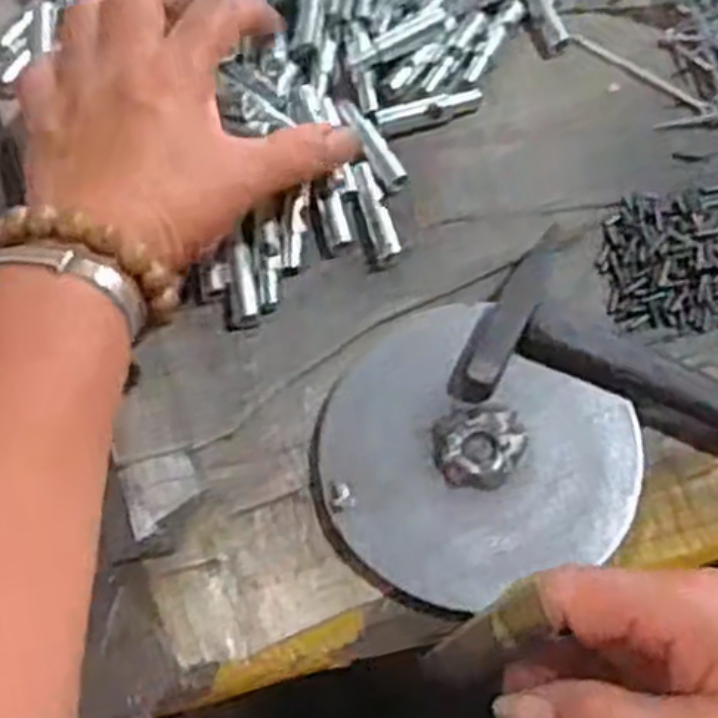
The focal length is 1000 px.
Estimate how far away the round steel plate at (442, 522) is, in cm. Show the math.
Edges: (309, 459), (644, 459)
True size ≈ 13.5 cm
Size in pixels = 644 - 309 = 335 px
Depth = focal length * true size / size in pixels = 1000 * 13.5 / 335 = 40.3 cm
